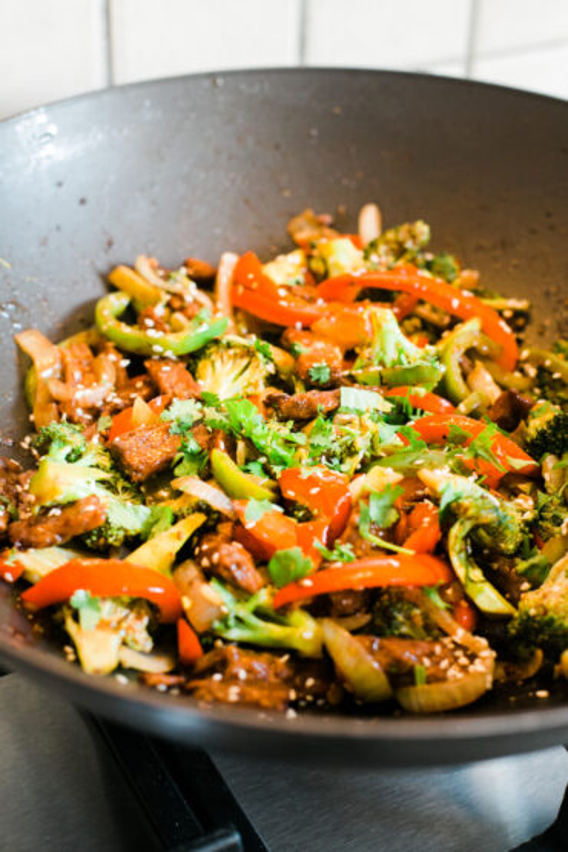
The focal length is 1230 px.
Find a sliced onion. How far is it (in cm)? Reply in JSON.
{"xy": [444, 693], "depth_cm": 46.8}
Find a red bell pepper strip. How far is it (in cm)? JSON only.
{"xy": [429, 295], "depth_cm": 65.0}
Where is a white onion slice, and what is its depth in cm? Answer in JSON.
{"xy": [226, 286], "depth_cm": 65.3}
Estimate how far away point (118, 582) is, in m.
0.49
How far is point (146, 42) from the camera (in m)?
0.67
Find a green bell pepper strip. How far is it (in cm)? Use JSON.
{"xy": [155, 338], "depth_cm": 61.6}
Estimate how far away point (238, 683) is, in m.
0.47
